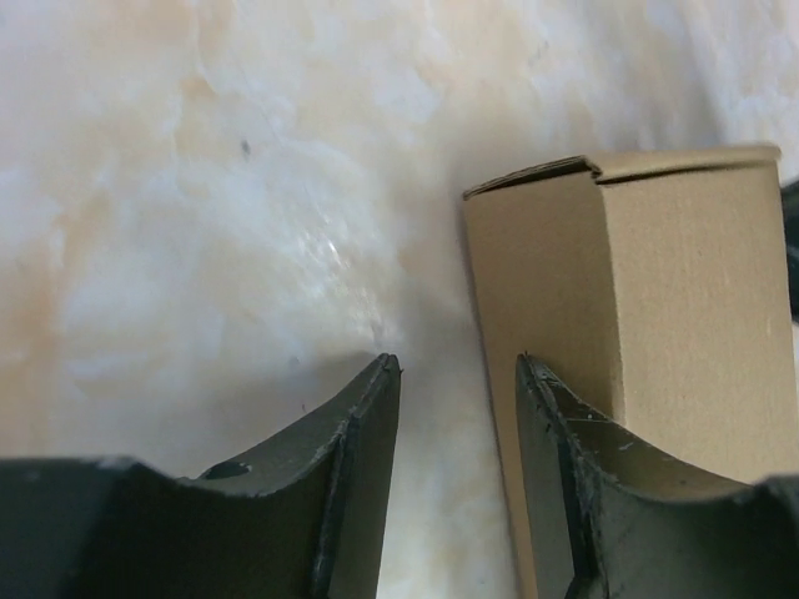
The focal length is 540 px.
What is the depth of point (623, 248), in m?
0.12
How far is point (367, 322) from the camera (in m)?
0.15
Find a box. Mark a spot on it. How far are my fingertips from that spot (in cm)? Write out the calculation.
Where the fingertips would meet: pixel (455, 369), depth ≈ 14.9 cm
Box: pixel (628, 242), depth ≈ 12.6 cm
Ahead = object depth - fingertip depth = 12.6 - 14.9 = -2.3 cm
Right of the fingertips ≈ 4.0 cm
Down from the fingertips ≈ -3.3 cm
Total distance = √(ahead² + right² + down²) = √((-2.3)² + 4.0² + (-3.3)²) = 5.7 cm
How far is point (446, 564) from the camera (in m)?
0.17
